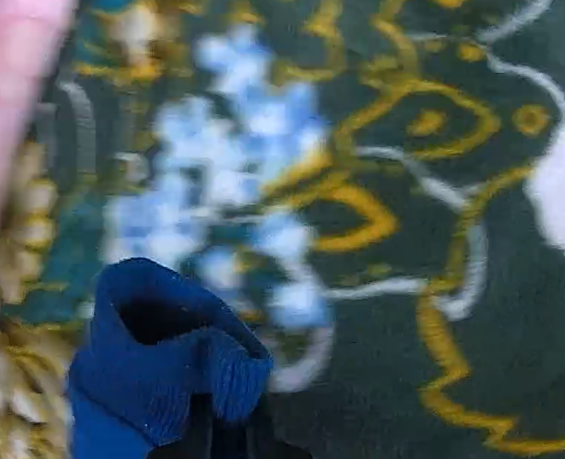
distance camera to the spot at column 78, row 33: 0.13 meters
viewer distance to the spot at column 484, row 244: 0.08 meters
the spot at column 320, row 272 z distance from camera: 0.10 meters
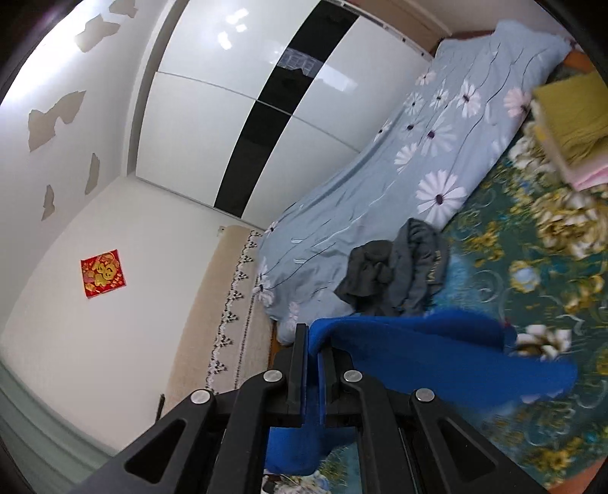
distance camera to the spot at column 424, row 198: 0.68 meters
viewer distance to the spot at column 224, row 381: 1.03 meters
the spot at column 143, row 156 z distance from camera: 1.36 meters
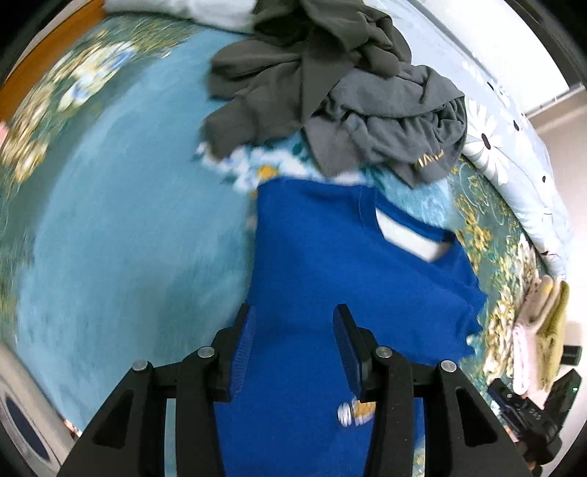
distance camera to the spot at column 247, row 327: 0.10 meters
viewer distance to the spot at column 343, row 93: 0.22 meters
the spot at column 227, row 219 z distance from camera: 0.23 meters
